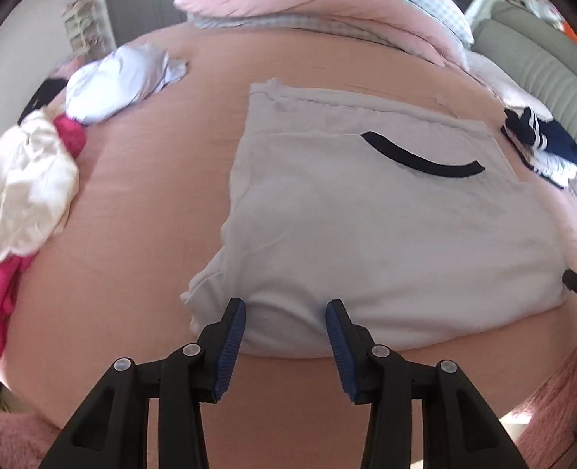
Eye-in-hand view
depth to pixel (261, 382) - 111 millimeters
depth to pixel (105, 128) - 238 millimeters
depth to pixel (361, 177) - 178 millimeters
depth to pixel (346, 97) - 264 millimeters
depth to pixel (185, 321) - 126 millimeters
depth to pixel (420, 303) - 127 millimeters
